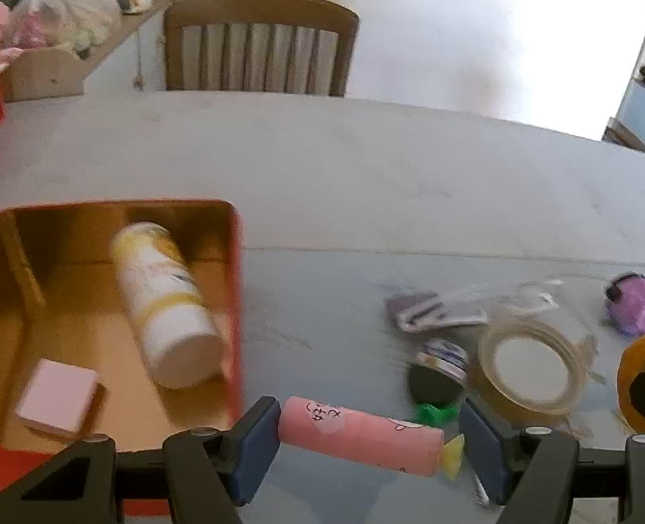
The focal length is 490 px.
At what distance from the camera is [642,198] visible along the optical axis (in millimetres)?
524

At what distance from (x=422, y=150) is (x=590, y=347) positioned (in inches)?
11.39

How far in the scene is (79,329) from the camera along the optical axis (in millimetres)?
302

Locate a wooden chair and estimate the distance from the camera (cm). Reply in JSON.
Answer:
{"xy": [257, 43], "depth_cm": 109.6}

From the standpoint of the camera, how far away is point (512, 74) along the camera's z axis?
122.5cm

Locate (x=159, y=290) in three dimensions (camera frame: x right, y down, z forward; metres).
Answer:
(-0.091, 0.015, 0.263)

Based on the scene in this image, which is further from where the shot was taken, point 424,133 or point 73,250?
point 424,133

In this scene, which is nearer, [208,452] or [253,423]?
[208,452]

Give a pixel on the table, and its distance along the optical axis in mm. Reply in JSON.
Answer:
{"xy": [442, 180], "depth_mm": 484}

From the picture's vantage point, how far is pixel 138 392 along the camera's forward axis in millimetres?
271

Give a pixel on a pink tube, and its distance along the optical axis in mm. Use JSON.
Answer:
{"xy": [355, 432], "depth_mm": 139}

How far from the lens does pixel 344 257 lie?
1.248 ft

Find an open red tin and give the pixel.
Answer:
(230, 272)

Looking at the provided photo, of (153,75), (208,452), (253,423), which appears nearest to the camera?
(208,452)

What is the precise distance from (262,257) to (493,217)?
0.22 m

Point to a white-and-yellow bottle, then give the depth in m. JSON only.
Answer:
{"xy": [165, 306], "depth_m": 0.255}

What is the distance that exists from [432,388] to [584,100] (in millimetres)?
1360

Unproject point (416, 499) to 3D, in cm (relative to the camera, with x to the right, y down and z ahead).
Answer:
(4.8, 12.5, 23.5)

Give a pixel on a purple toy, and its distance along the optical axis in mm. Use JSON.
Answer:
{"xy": [638, 303], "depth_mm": 316}

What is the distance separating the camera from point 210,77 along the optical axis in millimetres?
1124

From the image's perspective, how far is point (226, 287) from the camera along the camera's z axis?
33.2cm

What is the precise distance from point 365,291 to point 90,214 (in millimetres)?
202

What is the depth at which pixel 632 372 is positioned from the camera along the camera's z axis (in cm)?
15.6
